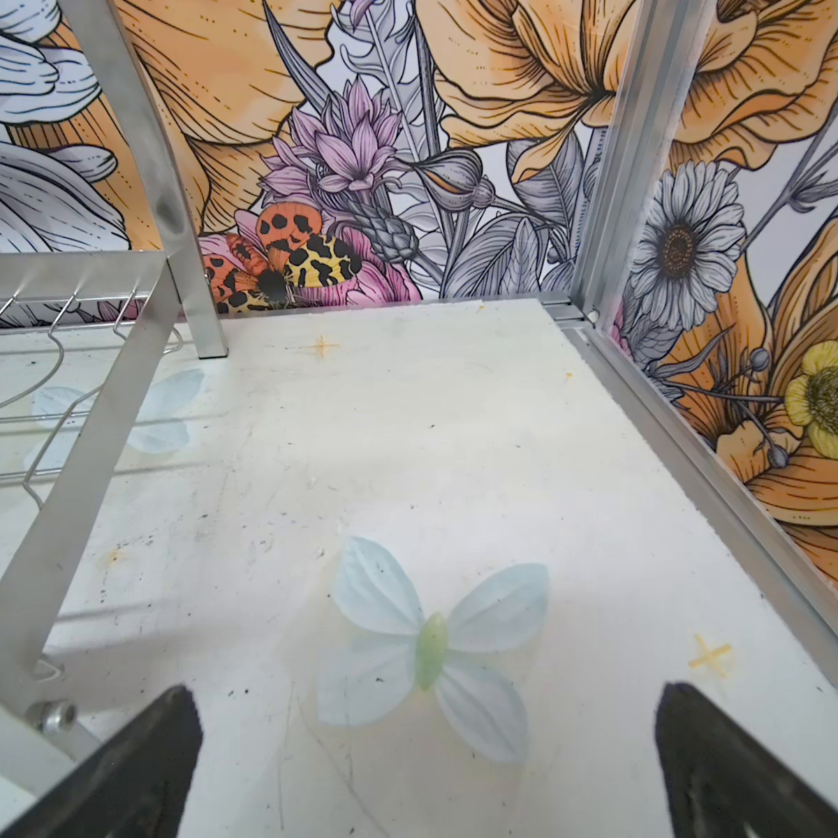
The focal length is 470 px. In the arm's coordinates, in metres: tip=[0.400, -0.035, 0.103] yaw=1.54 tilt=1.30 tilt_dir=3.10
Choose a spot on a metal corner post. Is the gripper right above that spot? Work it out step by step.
Metal corner post: at (178, 239)
Going straight down, the gripper lands at: (415, 828)
Error right in the picture ≈ -0.151 m
Error up in the picture ≈ 0.261 m
Picture right, in the arm's axes = (cos(yaw), sin(yaw)) = (cos(1.54), sin(1.54)) = (0.031, 1.000)
Picture up, in the arm's axes = (-sin(yaw), cos(yaw)) = (-1.000, 0.031)
Move = error right × picture right + error up × picture up = -0.151 × (0.031, 1.000) + 0.261 × (-1.000, 0.031) = (-0.266, -0.143) m
Target = tip + move = (0.400, -0.035) + (-0.266, -0.143) = (0.134, -0.178) m
Length of the move = √((-0.266)² + (-0.143)²) = 0.302 m
Lined up (within 0.02 m)? 0.302 ≥ 0.02, so no
